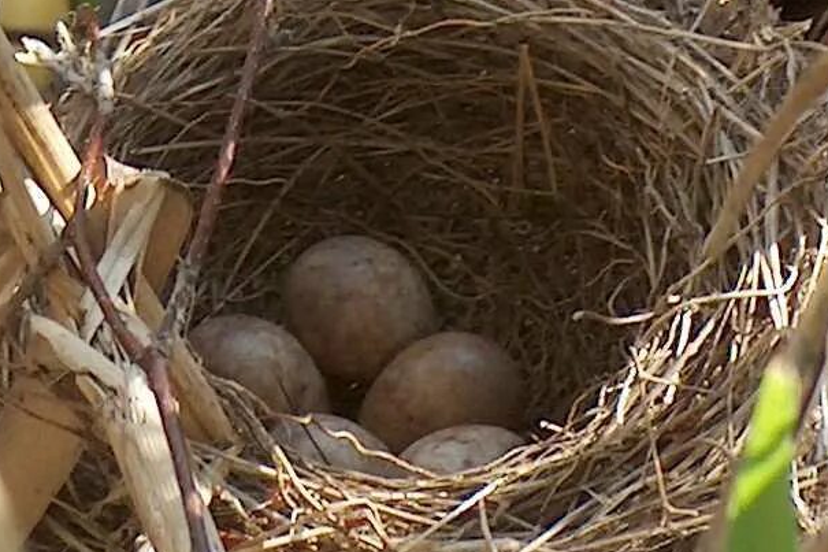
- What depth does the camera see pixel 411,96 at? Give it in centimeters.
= 53.9
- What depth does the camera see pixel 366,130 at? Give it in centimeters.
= 54.8
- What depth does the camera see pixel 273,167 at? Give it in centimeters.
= 54.9
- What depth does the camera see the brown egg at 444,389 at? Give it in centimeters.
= 51.7
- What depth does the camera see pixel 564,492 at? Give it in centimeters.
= 44.4
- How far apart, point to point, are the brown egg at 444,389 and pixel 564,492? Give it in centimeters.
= 7.5
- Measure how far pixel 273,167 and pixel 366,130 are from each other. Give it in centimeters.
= 1.5
